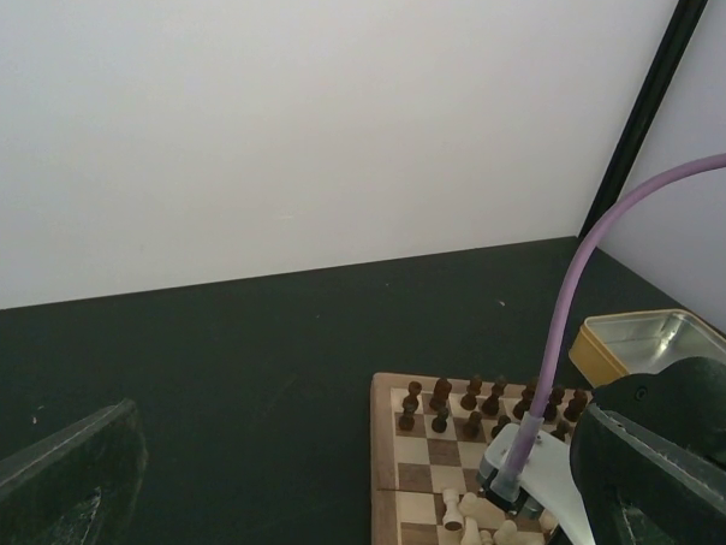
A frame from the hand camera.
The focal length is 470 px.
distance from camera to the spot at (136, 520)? 39.0 centimetres.
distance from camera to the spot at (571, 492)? 25.0 centimetres.
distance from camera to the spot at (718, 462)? 15.3 centimetres.
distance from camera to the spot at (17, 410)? 46.3 centimetres.
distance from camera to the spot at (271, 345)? 58.0 centimetres.
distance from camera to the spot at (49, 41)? 47.5 centimetres.
